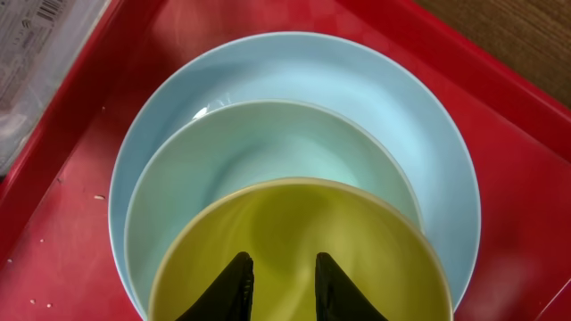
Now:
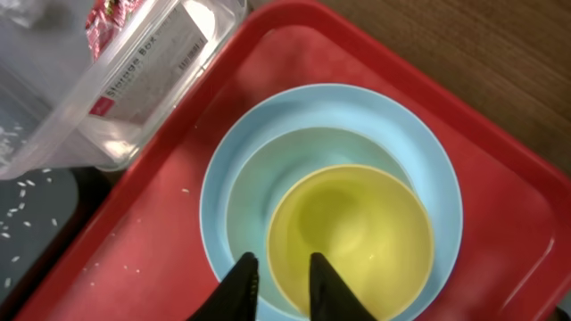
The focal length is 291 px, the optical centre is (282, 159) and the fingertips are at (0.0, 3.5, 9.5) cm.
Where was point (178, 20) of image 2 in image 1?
out of view
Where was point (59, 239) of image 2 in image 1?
out of view
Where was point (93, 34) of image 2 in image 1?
out of view
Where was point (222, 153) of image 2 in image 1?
[139, 142]
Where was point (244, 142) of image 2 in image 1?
[167, 126]
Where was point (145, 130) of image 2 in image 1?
[18, 118]
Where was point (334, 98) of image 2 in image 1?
[293, 55]
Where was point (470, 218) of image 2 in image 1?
[488, 211]
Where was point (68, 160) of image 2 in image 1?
out of view
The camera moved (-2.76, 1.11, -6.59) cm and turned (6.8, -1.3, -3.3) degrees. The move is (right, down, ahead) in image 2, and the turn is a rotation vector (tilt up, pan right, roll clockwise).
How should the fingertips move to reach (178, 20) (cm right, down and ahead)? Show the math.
Same point in image 1: out of view, so can't triangulate
Estimated depth ≈ 16.0 cm
Right of the camera = (x - centre x) * depth / focal length = (178 - 282) * 16.0 / 291 = -5.7 cm
Down from the camera = (y - centre y) * depth / focal length = (20 - 159) * 16.0 / 291 = -7.6 cm
Offset = (right, down, depth) - fingertips = (-5.7, -7.6, 16.0) - (0.0, 3.5, 9.5) = (-5.7, -11.1, 6.5) cm
Between the fingers? no
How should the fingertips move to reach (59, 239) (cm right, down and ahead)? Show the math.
Same point in image 1: out of view, so can't triangulate
Estimated depth ≈ 21.0 cm
Right of the camera ≈ -16.4 cm
Down from the camera ≈ 5.8 cm
Offset = (right, down, depth) - fingertips = (-16.4, 5.8, 21.0) - (0.0, 3.5, 9.5) = (-16.4, 2.3, 11.5) cm
Between the fingers? no
